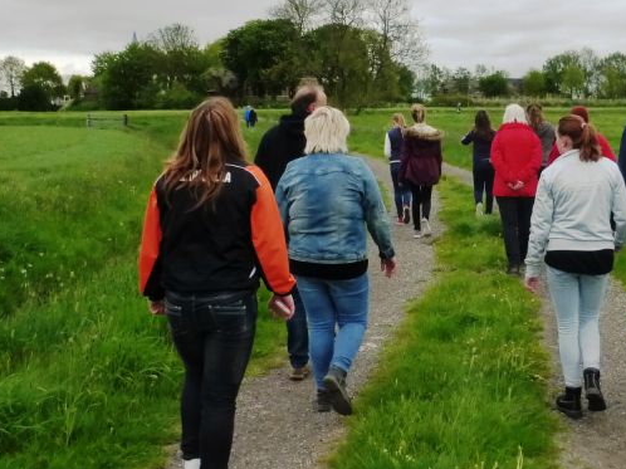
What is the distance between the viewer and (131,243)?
45.5 ft

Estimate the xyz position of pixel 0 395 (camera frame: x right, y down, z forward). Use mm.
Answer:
(-2124, 1097, 5447)

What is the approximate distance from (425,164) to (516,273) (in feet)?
10.9

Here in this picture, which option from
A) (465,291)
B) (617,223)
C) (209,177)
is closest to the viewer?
(209,177)

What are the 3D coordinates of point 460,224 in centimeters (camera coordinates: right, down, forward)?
(284, -19, 1304)

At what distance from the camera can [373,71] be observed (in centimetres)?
5772

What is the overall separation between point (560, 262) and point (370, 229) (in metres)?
1.54

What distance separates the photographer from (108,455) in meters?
5.16

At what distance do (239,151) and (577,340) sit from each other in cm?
303

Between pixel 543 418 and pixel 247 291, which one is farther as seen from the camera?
pixel 543 418

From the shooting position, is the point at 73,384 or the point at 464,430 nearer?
the point at 464,430

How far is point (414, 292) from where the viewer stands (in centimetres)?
916

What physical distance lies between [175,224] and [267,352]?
10.7ft

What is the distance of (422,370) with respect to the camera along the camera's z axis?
236 inches

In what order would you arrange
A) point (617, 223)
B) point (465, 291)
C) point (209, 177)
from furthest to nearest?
1. point (465, 291)
2. point (617, 223)
3. point (209, 177)

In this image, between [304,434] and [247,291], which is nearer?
[247,291]

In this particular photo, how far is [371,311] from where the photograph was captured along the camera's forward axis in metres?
8.45

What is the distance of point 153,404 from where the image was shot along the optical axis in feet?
19.7

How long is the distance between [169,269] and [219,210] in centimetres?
48

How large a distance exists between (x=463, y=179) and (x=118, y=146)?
1629 cm

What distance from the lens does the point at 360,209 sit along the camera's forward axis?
5487 millimetres

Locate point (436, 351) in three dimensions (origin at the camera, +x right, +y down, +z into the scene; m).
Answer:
(1.19, 1.11, 6.60)

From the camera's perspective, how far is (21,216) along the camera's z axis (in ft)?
43.8
